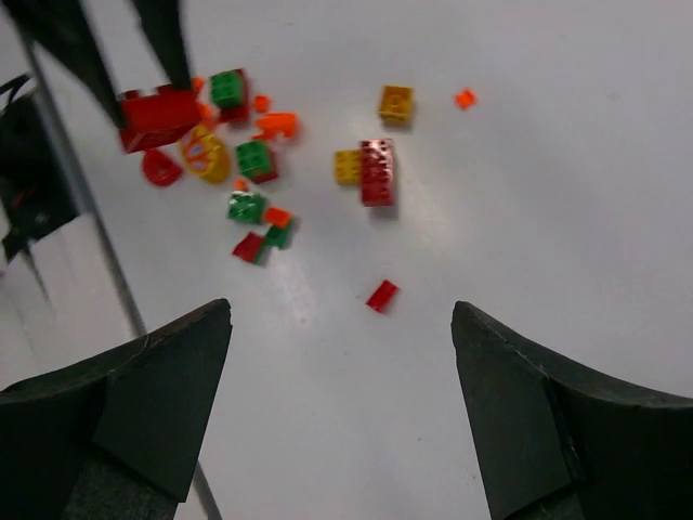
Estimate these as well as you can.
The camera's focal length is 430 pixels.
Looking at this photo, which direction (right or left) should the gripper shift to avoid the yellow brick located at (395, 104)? left
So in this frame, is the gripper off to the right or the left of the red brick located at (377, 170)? left
